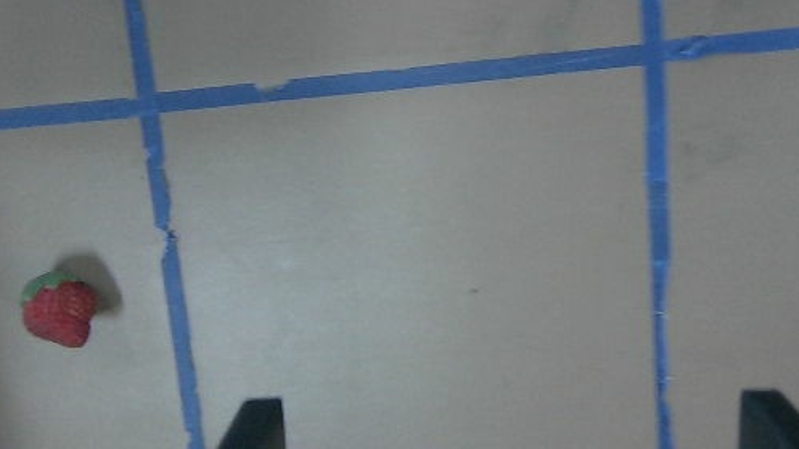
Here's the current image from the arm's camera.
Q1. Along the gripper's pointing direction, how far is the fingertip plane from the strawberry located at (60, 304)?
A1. 19.8 centimeters

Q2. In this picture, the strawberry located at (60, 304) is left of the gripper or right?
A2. left

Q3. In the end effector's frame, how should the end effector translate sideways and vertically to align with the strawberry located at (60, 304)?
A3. left 20.5 centimeters, down 4.3 centimeters

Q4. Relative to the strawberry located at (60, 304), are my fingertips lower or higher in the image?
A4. lower

